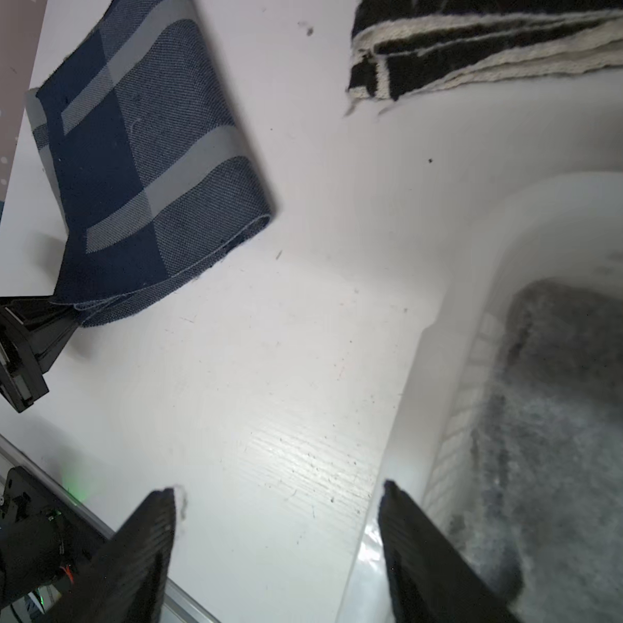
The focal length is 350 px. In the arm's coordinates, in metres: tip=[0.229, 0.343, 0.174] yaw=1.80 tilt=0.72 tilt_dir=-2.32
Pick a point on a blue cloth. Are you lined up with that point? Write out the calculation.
Blue cloth: at (160, 195)
Spot straight below the gripper: (379, 414)
Offset right in the picture ≈ -0.185 m
Offset up in the picture ≈ 0.171 m
Picture right, in the arm's axes = (cos(yaw), sin(yaw)) = (cos(1.80), sin(1.80)) = (-0.227, 0.974)
Picture up, in the arm's axes = (-sin(yaw), cos(yaw)) = (-0.974, -0.227)
Move = offset right × picture right + offset up × picture up = -0.185 × (-0.227, 0.974) + 0.171 × (-0.974, -0.227) = (-0.125, -0.219) m
New position = tip + move = (0.229, 0.343) + (-0.125, -0.219) = (0.104, 0.124) m
Distance to move = √((-0.125)² + (-0.219)²) = 0.252 m
Lined up (within 0.02 m)? 0.252 ≥ 0.02, so no
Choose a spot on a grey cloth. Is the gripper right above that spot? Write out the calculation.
Grey cloth: at (620, 509)
Spot straight below the gripper: (379, 414)
Offset right in the picture ≈ 0.108 m
Offset up in the picture ≈ -0.023 m
Picture right, in the arm's axes = (cos(yaw), sin(yaw)) = (cos(1.80), sin(1.80)) = (-0.227, 0.974)
Picture up, in the arm's axes = (-sin(yaw), cos(yaw)) = (-0.974, -0.227)
Move = offset right × picture right + offset up × picture up = 0.108 × (-0.227, 0.974) + (-0.023) × (-0.974, -0.227) = (-0.002, 0.110) m
New position = tip + move = (0.229, 0.343) + (-0.002, 0.110) = (0.227, 0.453) m
Distance to move = √((-0.002)² + 0.110²) = 0.110 m
Lined up (within 0.02 m)? 0.110 ≥ 0.02, so no
